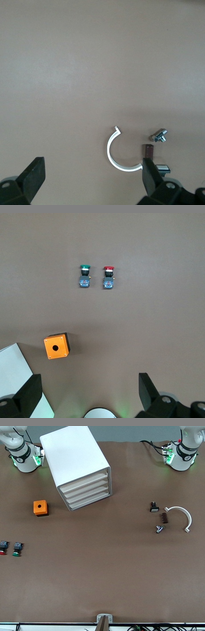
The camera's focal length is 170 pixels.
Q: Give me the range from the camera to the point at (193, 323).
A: about 64 cm
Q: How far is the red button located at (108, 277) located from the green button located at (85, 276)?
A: about 8 cm
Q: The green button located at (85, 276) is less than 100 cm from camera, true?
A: yes
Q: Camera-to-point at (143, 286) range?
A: about 62 cm
